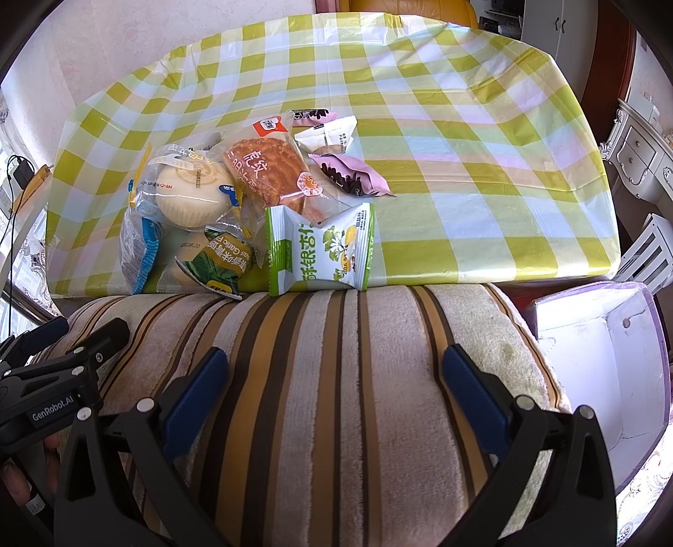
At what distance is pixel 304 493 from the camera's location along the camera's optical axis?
6.1 centimetres

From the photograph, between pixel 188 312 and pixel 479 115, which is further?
pixel 479 115

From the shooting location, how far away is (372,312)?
136 mm

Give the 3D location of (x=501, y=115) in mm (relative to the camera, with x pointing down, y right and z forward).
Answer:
(-259, 267, 293)

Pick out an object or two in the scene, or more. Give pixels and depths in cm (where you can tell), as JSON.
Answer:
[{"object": "brown cake", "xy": [269, 173], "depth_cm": 16.7}, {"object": "pink packet", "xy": [349, 177], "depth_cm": 21.7}, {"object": "white bun", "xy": [194, 198], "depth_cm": 16.5}, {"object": "green-and-white packet", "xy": [320, 253], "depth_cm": 15.5}, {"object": "open white box", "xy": [602, 362]}]

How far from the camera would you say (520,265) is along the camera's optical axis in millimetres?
179

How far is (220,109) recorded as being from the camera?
393 millimetres

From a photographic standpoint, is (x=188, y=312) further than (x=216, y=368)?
Yes

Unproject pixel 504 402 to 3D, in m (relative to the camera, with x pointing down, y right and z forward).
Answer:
(0.039, 0.053, 0.062)

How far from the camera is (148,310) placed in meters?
0.145

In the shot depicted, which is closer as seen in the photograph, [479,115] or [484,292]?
[484,292]

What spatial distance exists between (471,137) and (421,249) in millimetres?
224

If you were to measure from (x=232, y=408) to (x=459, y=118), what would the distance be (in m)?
0.432

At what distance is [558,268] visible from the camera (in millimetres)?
176

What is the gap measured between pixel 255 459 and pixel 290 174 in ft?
0.552

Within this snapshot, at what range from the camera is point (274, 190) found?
0.553ft

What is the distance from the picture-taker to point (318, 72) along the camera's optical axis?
413mm

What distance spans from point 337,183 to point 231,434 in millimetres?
209
